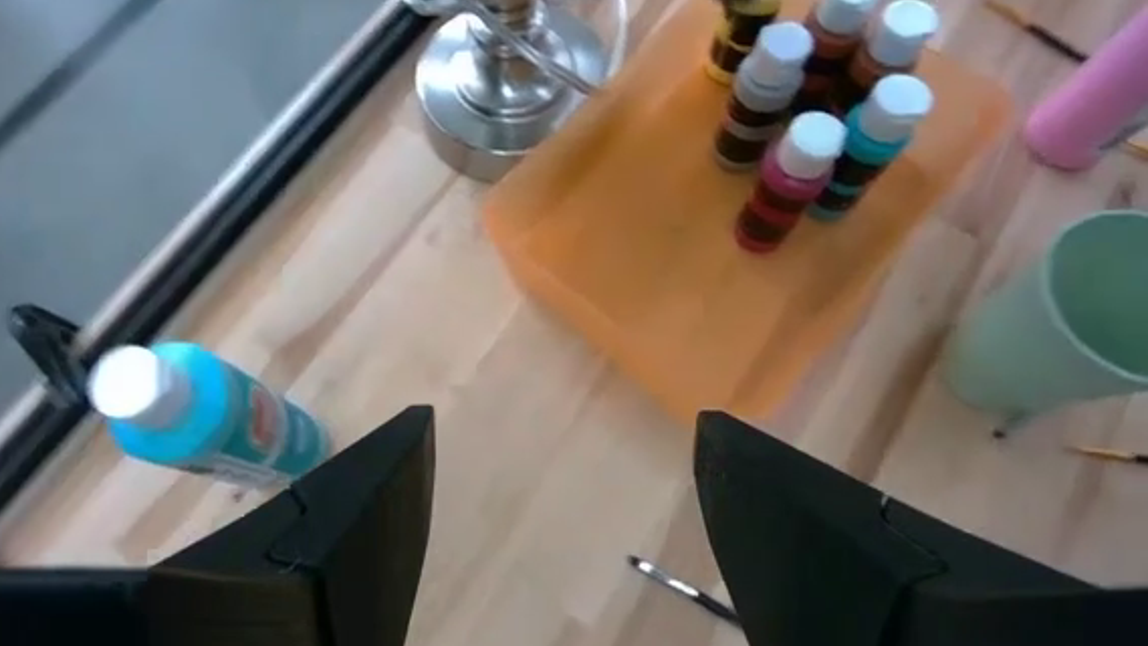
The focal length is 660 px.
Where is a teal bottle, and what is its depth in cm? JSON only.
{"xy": [196, 412], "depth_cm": 25.3}
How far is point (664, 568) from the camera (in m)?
0.35
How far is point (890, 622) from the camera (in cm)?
6.0
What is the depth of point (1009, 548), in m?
0.34
